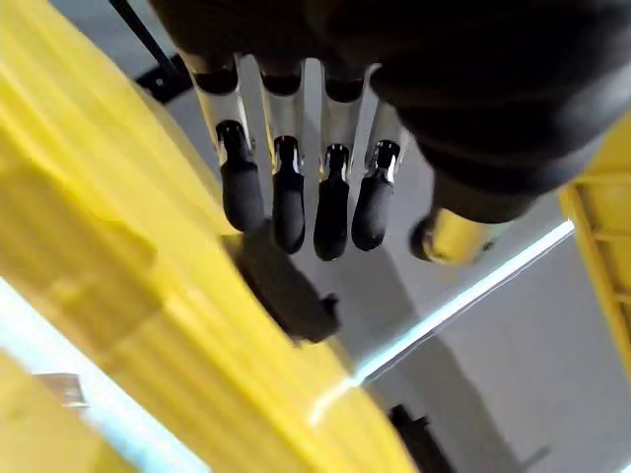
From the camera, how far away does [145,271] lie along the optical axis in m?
0.145

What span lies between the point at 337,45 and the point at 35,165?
0.147 meters

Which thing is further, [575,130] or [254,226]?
[254,226]

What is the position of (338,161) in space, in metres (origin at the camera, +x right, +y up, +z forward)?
(0.007, 0.041, 0.134)

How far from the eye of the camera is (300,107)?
12.7cm

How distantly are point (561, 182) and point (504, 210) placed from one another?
0.041ft

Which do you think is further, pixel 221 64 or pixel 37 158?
pixel 37 158

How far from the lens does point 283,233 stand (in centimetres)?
12.9

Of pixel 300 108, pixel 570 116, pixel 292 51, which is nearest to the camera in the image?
pixel 570 116

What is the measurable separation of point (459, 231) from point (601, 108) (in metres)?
0.051

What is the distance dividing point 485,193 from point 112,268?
15.4cm

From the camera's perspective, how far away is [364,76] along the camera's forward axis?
4.45 inches

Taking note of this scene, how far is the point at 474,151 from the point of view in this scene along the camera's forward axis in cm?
5.8

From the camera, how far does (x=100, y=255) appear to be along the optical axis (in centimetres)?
14.1

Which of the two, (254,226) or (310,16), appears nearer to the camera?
(310,16)

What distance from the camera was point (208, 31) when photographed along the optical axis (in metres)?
0.073

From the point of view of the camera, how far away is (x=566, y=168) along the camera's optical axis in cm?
6.2

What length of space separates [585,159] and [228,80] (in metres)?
0.107

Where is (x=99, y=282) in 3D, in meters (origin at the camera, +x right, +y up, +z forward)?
(-0.103, -0.013, 0.142)

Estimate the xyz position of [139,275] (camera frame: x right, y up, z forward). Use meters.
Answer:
(-0.086, -0.010, 0.144)

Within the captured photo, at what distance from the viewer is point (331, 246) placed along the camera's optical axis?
135mm

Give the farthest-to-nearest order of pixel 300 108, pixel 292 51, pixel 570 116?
pixel 300 108 > pixel 292 51 > pixel 570 116
